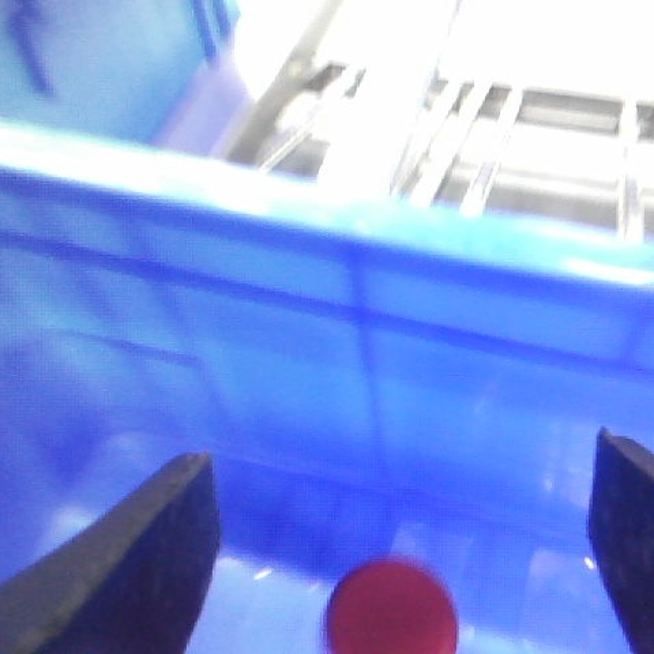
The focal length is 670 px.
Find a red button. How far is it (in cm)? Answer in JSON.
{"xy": [388, 606], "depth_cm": 19.4}
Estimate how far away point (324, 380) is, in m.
0.223
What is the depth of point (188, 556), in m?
0.101
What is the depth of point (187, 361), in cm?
23.9
